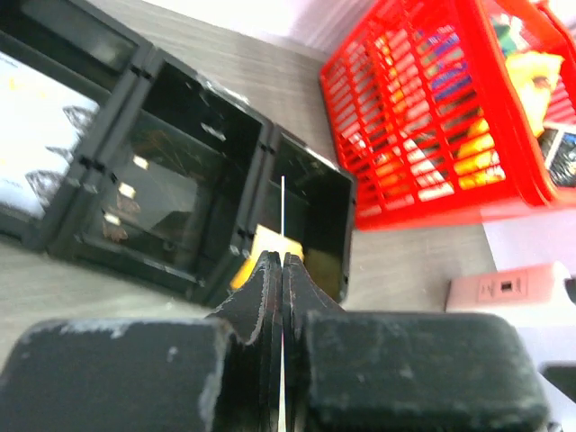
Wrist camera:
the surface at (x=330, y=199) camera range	40.8 centimeters
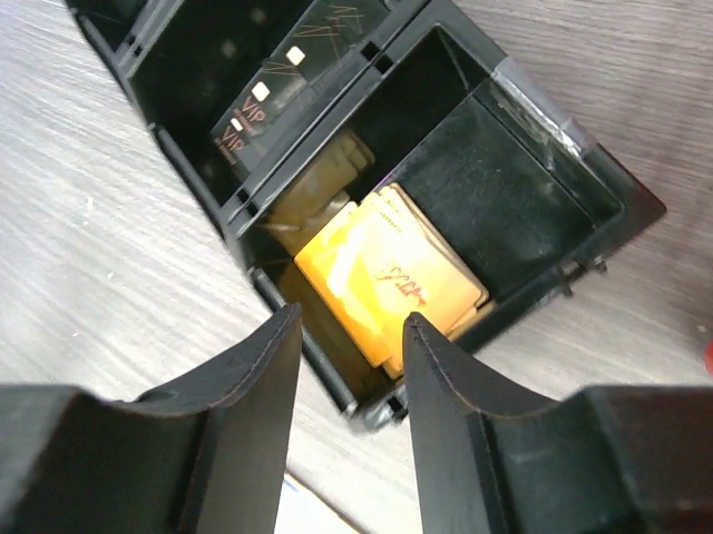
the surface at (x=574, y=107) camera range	22.0 centimeters
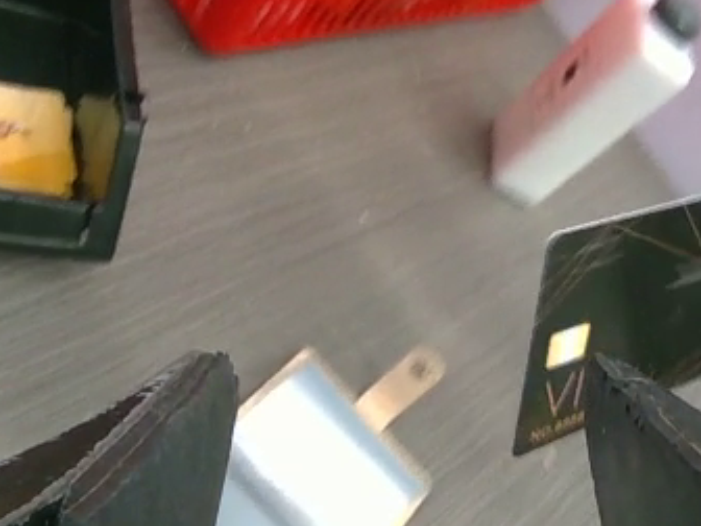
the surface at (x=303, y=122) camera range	54.2 centimeters
